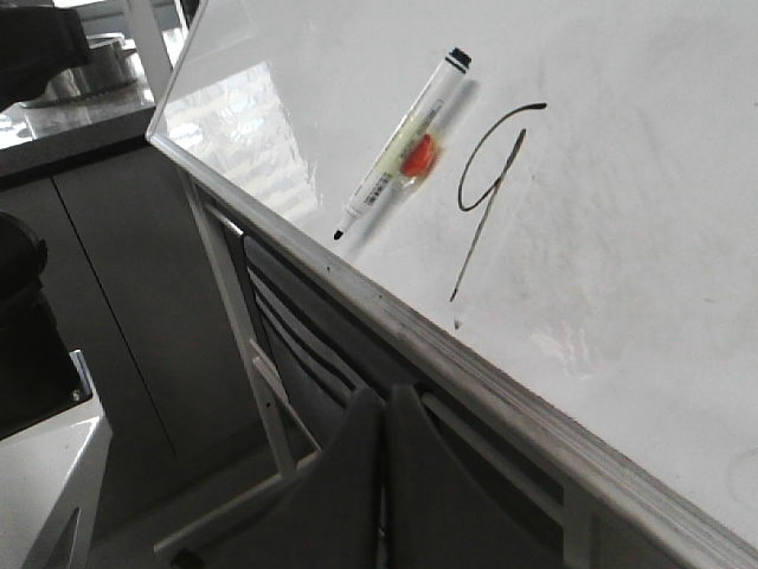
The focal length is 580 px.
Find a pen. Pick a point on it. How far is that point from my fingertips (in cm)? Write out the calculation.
Where the fingertips would meet: pixel (387, 429), depth ≈ 11.7 cm
Pen: pixel (448, 74), depth ≈ 35.2 cm
Forward = object depth − fingertip depth = 35.2 − 11.7 = 23.5 cm
Right of the fingertips ≈ 3.8 cm
Down from the fingertips ≈ -15.2 cm
Total distance = √(forward² + right² + down²) = √(23.5² + 3.8² + (-15.2)²) = 28.2 cm
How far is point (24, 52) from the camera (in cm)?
29.3
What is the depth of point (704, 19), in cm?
25.9
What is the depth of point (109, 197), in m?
1.027
